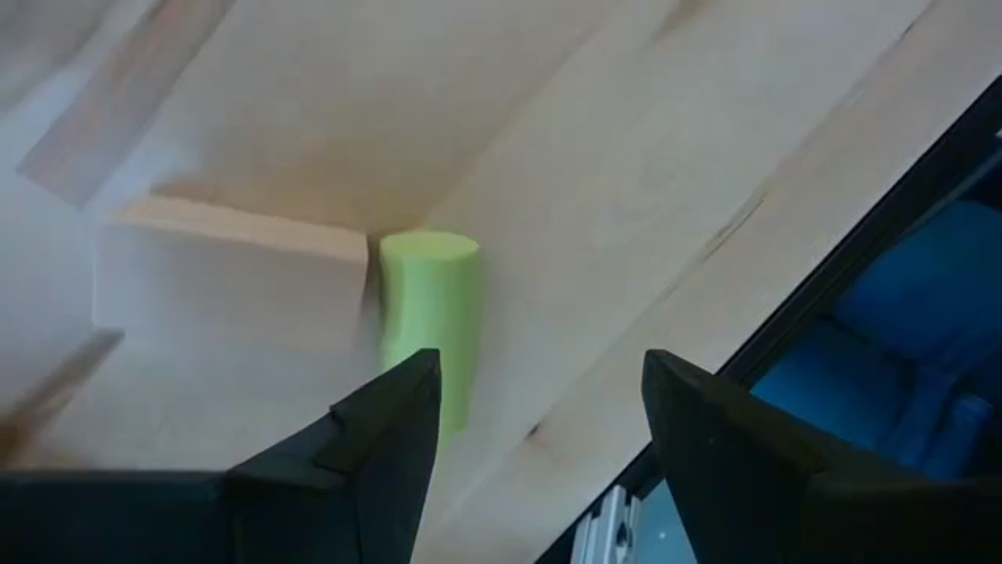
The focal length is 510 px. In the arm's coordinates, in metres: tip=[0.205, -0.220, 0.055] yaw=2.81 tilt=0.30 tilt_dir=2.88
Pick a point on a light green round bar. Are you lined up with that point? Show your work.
Light green round bar: pixel (429, 259)
Where the gripper would land: (488, 295)
Offset right in the image ≈ -0.018 m
Offset up in the image ≈ 0.015 m
Image right, in the arm's axes = (cos(yaw), sin(yaw)) = (cos(2.81), sin(2.81)) = (-0.946, 0.326)
Image up, in the arm's axes = (-sin(yaw), cos(yaw)) = (-0.326, -0.946)
Move = offset right * image right + offset up * image up = -0.018 * (-0.946, 0.326) + 0.015 * (-0.326, -0.946) = (0.012, -0.020) m
Goal = tip + move = (0.205, -0.220) + (0.012, -0.020) = (0.217, -0.240) m
Length of the move = sqrt(0.012^2 + (-0.020)^2) = 0.023 m
Lined up (within 0.02 m)? 0.023 >= 0.02, so no
